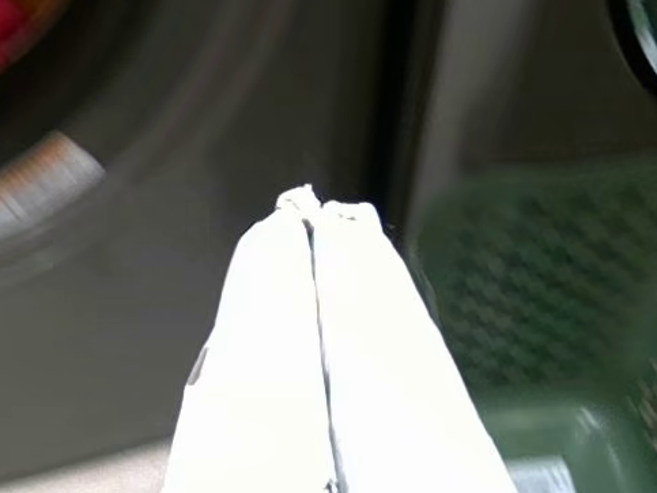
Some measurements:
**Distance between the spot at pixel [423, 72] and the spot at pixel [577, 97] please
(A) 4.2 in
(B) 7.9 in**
A

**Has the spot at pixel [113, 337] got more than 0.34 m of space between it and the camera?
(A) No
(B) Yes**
B

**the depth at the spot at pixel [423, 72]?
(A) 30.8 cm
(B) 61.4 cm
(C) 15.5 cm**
B

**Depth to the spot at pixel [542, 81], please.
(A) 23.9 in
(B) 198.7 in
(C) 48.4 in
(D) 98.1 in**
A

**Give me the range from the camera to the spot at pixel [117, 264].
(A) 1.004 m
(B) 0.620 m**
B

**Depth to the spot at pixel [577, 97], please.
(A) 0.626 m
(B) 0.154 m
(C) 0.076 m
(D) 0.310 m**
A

